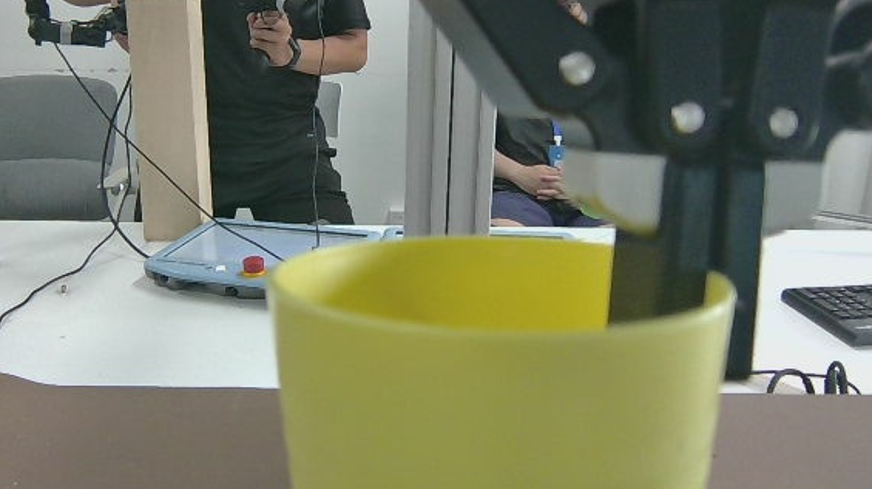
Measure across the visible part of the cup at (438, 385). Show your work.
Physical size ≈ 7.5 cm
Endpoints: (281, 385), (718, 385)
Size in pixels = 718 - 281 = 437 px
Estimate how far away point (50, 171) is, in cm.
211.8
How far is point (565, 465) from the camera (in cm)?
11.0
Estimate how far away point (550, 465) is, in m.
0.11
